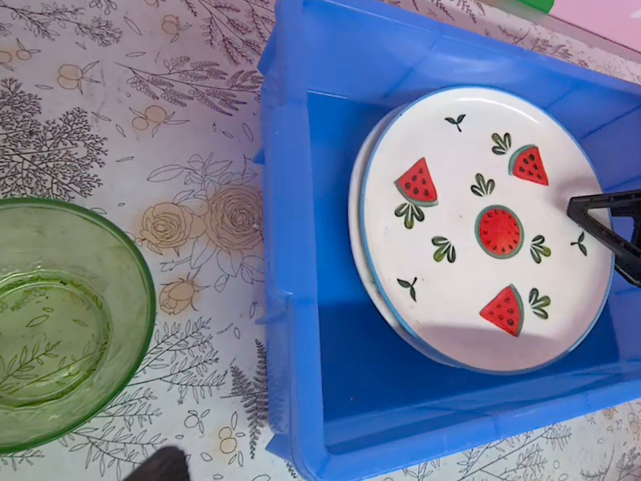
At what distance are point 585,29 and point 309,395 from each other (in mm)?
592

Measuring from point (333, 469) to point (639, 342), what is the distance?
13.76 inches

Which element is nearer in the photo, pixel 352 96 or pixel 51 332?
pixel 51 332

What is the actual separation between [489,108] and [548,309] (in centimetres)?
16.0

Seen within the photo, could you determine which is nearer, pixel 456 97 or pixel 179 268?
pixel 179 268

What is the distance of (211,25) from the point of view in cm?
36.3

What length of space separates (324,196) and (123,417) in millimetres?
164

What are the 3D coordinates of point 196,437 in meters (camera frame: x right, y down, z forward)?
(-0.063, 0.099, 0.309)

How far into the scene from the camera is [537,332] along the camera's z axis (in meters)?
0.36

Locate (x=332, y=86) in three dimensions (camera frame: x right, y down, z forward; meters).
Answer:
(0.011, -0.107, 0.366)

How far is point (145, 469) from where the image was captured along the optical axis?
3.93 inches

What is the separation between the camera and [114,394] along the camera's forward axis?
0.707 feet

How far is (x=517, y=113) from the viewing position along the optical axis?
0.39m

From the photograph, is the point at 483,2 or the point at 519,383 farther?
the point at 483,2

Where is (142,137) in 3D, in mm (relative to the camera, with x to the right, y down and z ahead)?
(-103, -60, 332)

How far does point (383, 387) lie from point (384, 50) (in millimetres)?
213

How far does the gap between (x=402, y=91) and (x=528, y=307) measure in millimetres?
186

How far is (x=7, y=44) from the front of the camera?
0.32m

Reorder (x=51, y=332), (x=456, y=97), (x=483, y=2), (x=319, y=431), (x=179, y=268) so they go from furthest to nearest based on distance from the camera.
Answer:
1. (x=483, y=2)
2. (x=456, y=97)
3. (x=179, y=268)
4. (x=51, y=332)
5. (x=319, y=431)

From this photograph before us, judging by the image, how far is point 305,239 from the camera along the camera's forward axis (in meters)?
0.25

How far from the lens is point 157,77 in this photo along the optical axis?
1.123ft

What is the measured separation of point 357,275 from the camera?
0.36 m

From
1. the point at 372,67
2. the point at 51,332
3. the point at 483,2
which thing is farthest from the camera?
the point at 483,2
